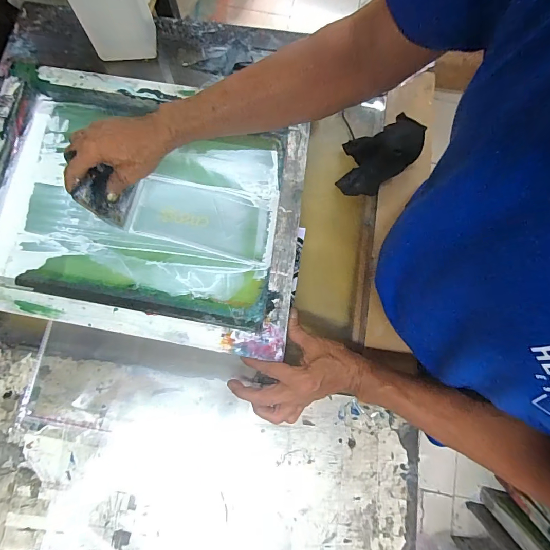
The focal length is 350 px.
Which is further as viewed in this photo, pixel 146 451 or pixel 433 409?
pixel 146 451

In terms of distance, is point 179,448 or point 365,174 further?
point 365,174

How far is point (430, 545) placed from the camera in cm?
111.7

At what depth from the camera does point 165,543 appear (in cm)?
43.1

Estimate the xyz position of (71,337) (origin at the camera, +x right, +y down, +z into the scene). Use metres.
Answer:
(-0.282, 0.085, 0.470)

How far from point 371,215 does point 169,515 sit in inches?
19.36

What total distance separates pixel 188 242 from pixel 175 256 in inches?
1.10

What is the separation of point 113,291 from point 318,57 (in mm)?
386

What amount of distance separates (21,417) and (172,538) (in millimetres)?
249

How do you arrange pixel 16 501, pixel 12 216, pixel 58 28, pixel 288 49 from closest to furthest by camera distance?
pixel 288 49 < pixel 16 501 < pixel 12 216 < pixel 58 28

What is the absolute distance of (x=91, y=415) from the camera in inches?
18.03

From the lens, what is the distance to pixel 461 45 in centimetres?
28.6

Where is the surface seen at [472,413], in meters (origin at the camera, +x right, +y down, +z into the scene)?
(0.202, 0.141, 0.370)

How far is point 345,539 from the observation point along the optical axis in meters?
0.45

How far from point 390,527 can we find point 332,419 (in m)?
0.14

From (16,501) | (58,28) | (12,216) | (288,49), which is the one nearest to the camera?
(288,49)

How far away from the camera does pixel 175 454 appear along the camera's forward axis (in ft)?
1.50

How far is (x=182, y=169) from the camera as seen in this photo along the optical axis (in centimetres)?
51.3

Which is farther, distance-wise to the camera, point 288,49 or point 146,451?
point 146,451

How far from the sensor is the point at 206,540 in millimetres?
436

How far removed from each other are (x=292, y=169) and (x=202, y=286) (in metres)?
0.20

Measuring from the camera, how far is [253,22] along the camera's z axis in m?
1.50

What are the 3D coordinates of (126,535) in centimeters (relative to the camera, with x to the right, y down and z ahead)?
(-18.6, 32.3, 43.5)
